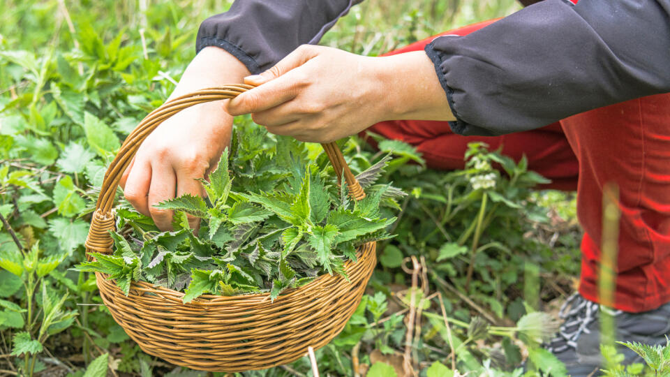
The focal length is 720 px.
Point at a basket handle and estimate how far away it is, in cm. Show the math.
Pixel: (142, 134)
Opposite edges: (104, 180), (334, 142)
Size in pixels = √((334 - 104)² + (180 - 142)²) = 233 px
Physical size ≈ 18.8 cm
Depth = focal length × physical size / size in pixels = 720 × 18.8 / 233 = 58.1 cm
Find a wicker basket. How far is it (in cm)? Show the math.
Pixel: (226, 315)
Opposite edges: (94, 213), (322, 345)
Size in pixels = √((322 - 94)² + (345 - 213)²) = 263 px
Physical size ≈ 21.6 cm
Depth = focal length × physical size / size in pixels = 720 × 21.6 / 263 = 59.1 cm
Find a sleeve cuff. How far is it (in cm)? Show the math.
Pixel: (449, 93)
Opposite edges: (427, 44), (471, 134)
Size in pixels = √((471 - 427)² + (134 - 44)²) = 100 px
Physical size ≈ 8.5 cm
Depth = focal length × physical size / size in pixels = 720 × 8.5 / 100 = 61.2 cm
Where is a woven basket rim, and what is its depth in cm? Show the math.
Pixel: (235, 297)
Opposite edges: (97, 274), (375, 243)
Size in pixels = √((375 - 97)² + (274 - 243)²) = 280 px
Physical size ≈ 22.3 cm
Depth = focal length × physical size / size in pixels = 720 × 22.3 / 280 = 57.3 cm
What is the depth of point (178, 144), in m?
0.60
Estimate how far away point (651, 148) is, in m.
0.73
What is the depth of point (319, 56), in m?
0.58
